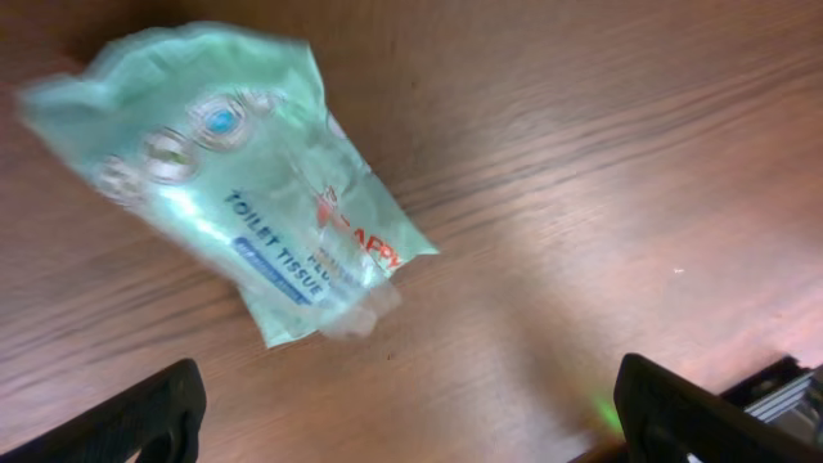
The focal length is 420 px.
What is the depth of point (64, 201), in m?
0.139
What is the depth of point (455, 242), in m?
0.209
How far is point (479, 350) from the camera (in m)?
0.254
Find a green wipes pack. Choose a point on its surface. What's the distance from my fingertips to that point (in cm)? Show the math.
Where the fingertips would meet: at (407, 379), depth ≈ 9.5 cm
Green wipes pack: at (193, 126), depth ≈ 10.7 cm
Ahead = object depth - fingertip depth = 10.7 - 9.5 = 1.2 cm
Right of the fingertips ≈ -5.5 cm
Down from the fingertips ≈ -6.1 cm
Straight-line distance = √(ahead² + right² + down²) = √(1.2² + (-5.5)² + (-6.1)²) = 8.3 cm
